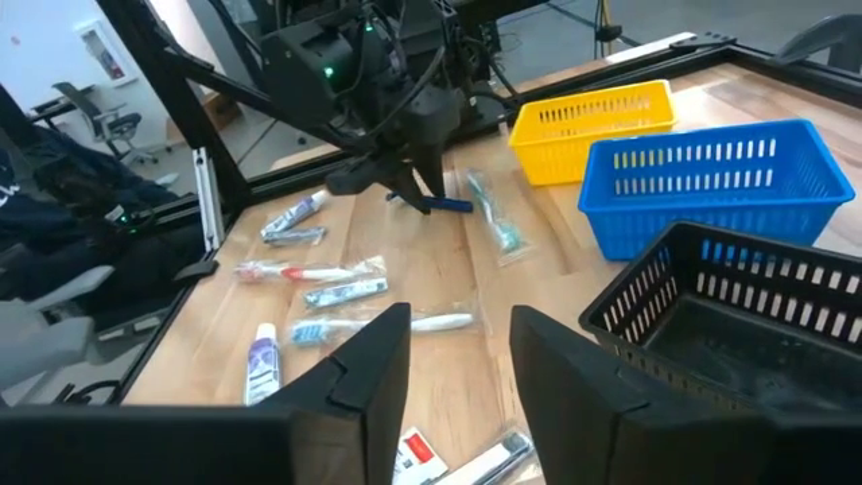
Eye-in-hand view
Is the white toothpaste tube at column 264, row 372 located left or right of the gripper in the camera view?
left

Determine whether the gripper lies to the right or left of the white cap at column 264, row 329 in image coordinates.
right

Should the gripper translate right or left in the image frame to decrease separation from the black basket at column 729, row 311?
right

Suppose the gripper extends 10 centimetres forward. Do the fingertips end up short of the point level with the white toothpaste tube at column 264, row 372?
Yes.

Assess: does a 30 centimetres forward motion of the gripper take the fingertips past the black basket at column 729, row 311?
Yes.

